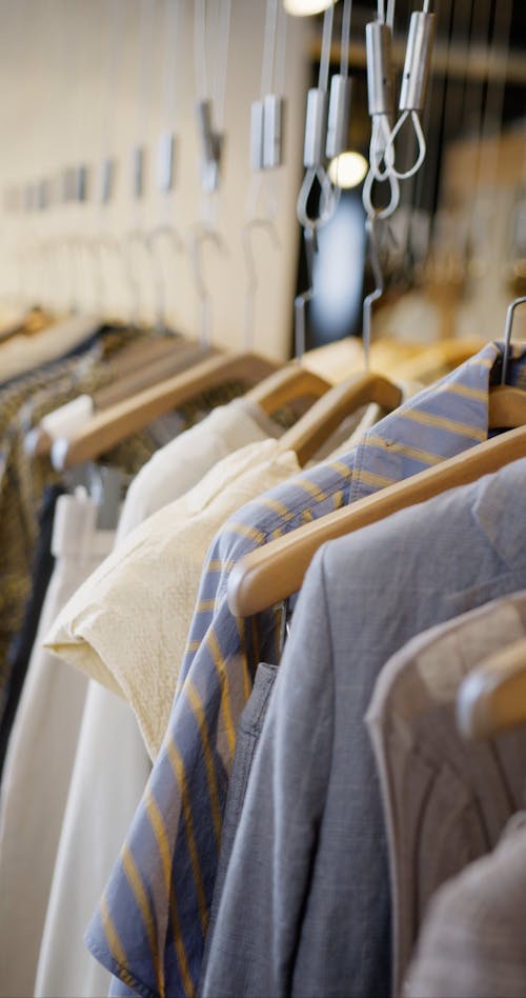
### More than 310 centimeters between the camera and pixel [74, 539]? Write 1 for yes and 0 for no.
0

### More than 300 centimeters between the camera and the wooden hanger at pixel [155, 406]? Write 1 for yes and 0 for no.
0

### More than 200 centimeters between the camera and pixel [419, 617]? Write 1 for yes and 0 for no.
0

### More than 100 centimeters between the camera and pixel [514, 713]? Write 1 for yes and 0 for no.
0

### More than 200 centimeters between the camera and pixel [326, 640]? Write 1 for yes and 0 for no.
0

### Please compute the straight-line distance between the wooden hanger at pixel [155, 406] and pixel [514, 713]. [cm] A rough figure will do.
Just about 69 centimeters.

